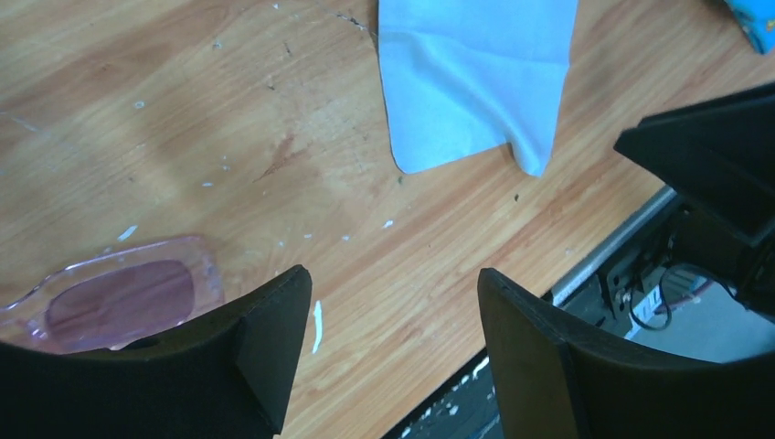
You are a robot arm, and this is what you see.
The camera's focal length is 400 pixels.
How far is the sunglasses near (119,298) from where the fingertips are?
About 11.3 cm

